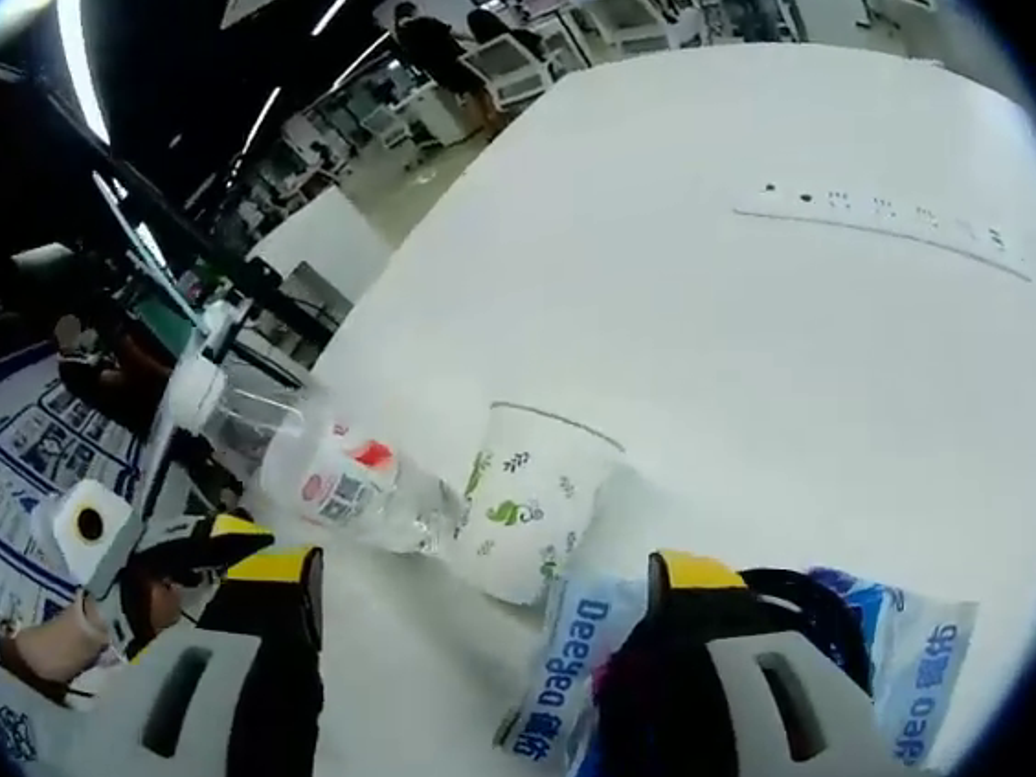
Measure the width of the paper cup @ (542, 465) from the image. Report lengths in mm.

About 56 mm across.

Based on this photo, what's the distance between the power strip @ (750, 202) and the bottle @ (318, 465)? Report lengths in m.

Roughly 0.340 m in a straight line.

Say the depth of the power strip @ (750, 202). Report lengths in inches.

Roughly 8.8 in.

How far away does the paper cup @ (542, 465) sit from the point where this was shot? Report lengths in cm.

The depth is 15.2 cm.

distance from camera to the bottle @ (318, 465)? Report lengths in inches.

6.2 in or so.

